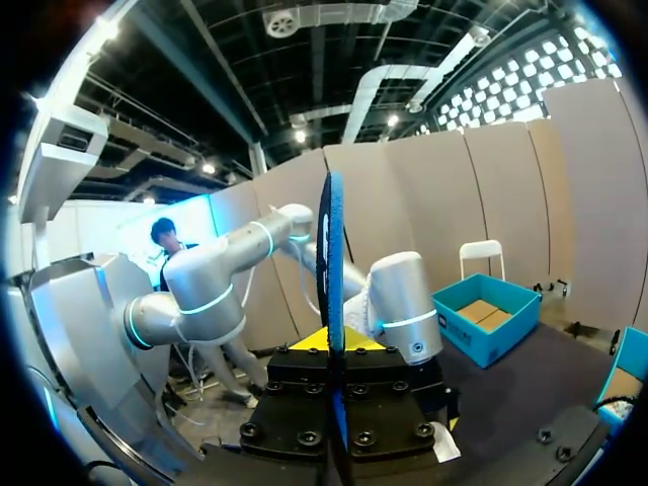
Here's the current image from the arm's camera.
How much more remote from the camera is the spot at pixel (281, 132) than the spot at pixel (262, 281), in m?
About 2.97 m further away.
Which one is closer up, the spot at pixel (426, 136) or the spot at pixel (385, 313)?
The spot at pixel (385, 313) is in front.
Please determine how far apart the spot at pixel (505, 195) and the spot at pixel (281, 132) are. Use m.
Best guess: 5.37 m.
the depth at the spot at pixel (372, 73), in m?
Roughly 3.10 m from the viewpoint.
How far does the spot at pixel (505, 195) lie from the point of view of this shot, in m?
1.59 m from the camera.
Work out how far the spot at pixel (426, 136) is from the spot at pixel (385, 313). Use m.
Best guess: 1.97 m.
